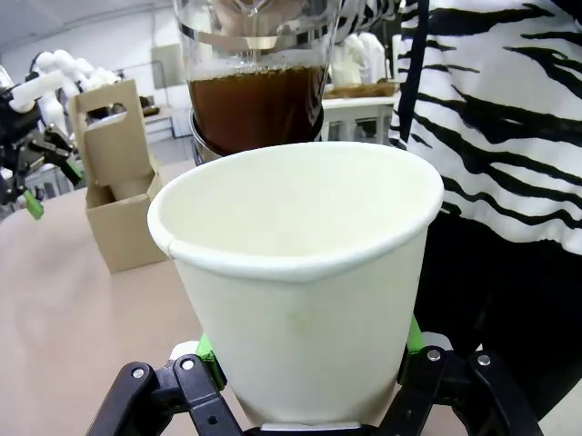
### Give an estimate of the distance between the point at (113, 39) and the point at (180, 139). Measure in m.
2.206

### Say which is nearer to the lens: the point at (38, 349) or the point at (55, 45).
point at (38, 349)

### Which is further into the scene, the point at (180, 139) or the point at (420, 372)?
point at (180, 139)

